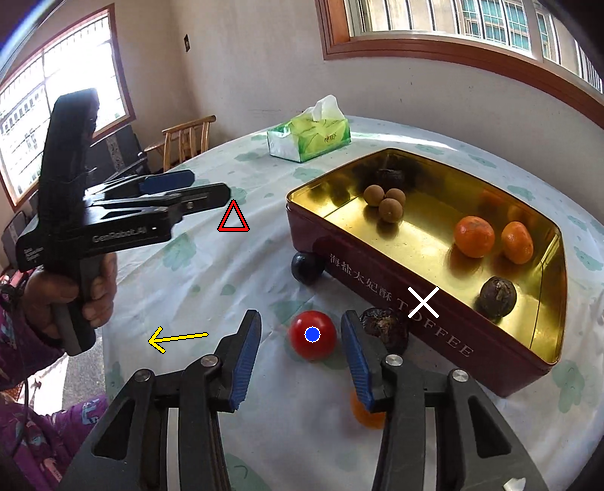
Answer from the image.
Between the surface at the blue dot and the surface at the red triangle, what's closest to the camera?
The surface at the blue dot
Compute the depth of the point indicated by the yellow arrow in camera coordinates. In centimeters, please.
15.9 centimeters
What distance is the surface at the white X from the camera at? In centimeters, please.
11.8 centimeters
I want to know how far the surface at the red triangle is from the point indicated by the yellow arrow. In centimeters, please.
17.5 centimeters
